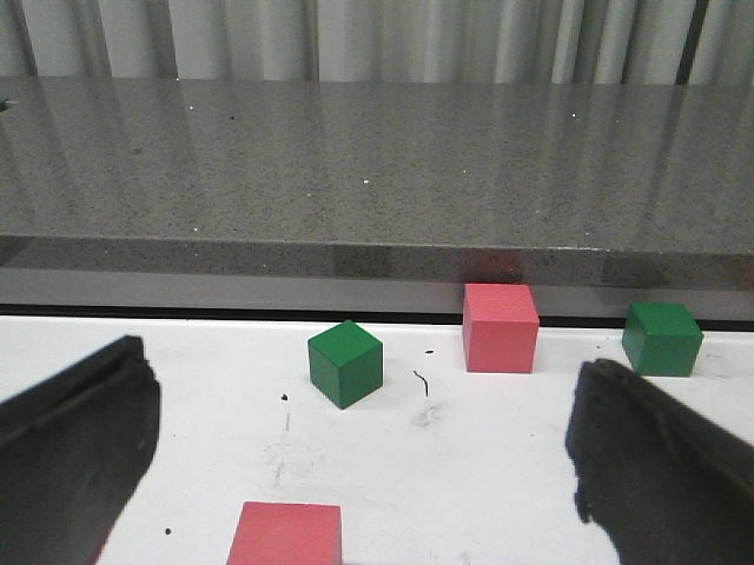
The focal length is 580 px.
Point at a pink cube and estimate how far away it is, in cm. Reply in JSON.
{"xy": [501, 320], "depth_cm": 50.3}
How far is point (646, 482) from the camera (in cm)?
8.4
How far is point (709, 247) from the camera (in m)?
0.544
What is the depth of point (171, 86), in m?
1.071
